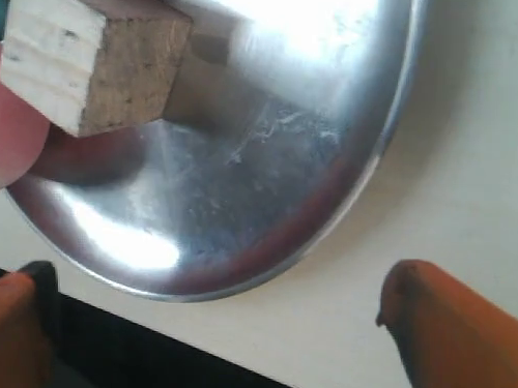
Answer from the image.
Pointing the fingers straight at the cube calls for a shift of 51 mm left and 45 mm up.
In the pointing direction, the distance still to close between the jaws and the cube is 89 mm.
